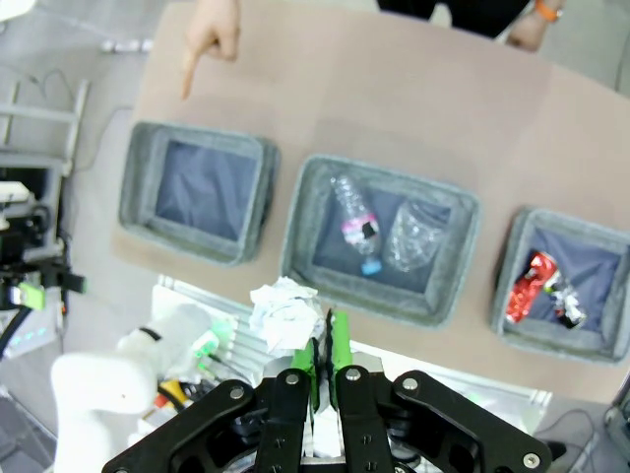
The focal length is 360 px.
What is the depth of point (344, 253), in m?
0.627
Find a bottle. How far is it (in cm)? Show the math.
Location: (359, 227)
Edges: (344, 174), (373, 273)
Apparent span = √((373 − 344)² + (273 − 174)²) = 103 px
Physical span ≈ 16.8 cm
Depth = focal length × physical span / apparent span = 360 × 16.8 / 103 = 58.7 cm
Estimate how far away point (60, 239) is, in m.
1.949
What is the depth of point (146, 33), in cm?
159.5
